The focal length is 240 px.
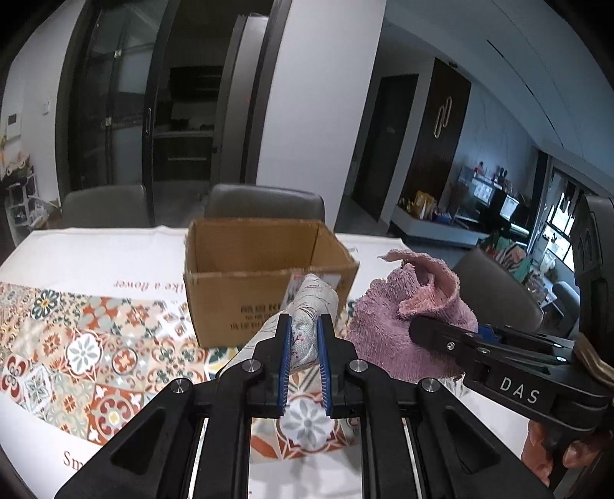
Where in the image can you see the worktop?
[76, 254]

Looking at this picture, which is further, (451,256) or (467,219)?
(467,219)

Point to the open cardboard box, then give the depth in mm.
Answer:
(265, 276), 276 mm

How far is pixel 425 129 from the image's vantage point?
2.06 meters

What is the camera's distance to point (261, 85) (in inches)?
40.87

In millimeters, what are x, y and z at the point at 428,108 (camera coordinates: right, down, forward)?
(1347, -1660, 1916)

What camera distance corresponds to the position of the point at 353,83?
1112 mm

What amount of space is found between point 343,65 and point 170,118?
2898 millimetres

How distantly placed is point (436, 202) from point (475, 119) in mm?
1338

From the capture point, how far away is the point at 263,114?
114.3 cm

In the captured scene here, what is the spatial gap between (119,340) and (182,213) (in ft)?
7.25

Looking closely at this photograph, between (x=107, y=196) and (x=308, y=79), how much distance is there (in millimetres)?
1182

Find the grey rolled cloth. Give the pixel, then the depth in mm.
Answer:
(307,326), 114 mm

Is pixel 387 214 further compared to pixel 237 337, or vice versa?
pixel 387 214

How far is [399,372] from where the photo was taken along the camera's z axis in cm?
14.0

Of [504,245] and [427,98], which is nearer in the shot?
[504,245]

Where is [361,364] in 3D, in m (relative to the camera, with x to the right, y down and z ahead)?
(0.021, 0.037, 0.078)

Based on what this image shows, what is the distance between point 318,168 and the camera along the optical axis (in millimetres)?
1406

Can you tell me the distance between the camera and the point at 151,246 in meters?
0.51

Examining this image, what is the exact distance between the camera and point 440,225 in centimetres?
236.3
